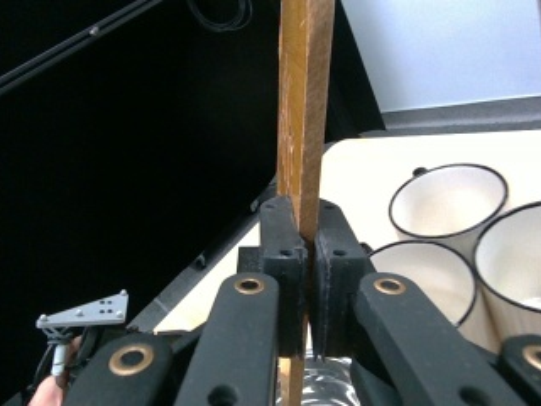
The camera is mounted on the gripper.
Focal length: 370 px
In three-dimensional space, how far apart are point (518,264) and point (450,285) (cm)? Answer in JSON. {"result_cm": 4.7}
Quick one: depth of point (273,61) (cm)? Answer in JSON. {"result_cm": 156.4}
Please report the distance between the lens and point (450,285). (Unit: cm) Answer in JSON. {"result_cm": 25.0}
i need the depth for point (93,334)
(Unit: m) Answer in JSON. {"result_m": 0.342}
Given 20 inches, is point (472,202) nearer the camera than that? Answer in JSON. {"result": true}
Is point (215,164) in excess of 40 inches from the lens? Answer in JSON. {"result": true}
